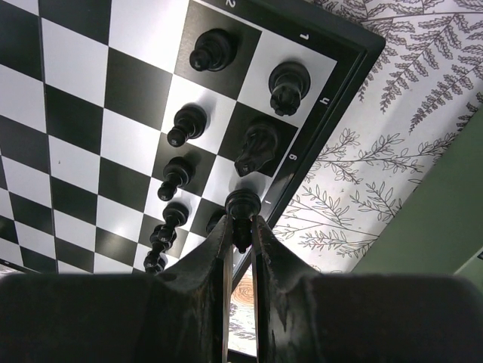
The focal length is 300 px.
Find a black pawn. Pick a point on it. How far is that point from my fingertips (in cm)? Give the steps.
Where the fingertips would meet: pixel (241, 223), depth: about 14.9 cm
Black pawn: pixel (190, 119), depth: about 13.9 cm
Forward = object depth - fingertip depth = 13.9 - 14.9 = -1.0 cm
Right of the fingertips: about -2.4 cm
Down from the fingertips: about -5.0 cm
Straight-line distance = sqrt(forward^2 + right^2 + down^2) = sqrt((-1.0)^2 + (-2.4)^2 + (-5.0)^2) = 5.6 cm
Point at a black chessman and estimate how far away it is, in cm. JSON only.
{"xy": [213, 53], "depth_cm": 11.4}
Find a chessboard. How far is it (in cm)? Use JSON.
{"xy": [99, 75], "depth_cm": 14.1}
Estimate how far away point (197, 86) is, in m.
0.14
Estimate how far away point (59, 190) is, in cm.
19.4
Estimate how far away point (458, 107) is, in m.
0.14
